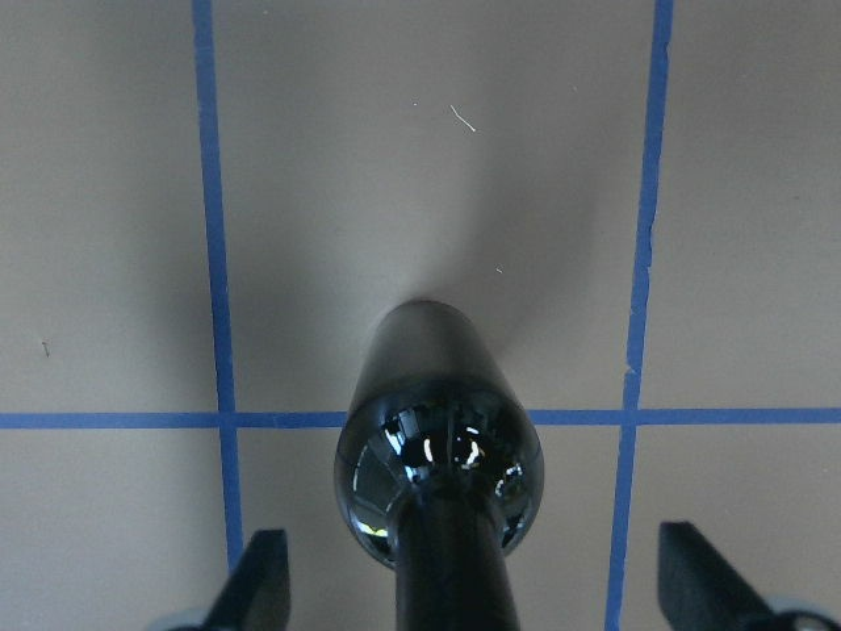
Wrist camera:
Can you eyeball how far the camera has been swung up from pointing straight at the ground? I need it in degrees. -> 13
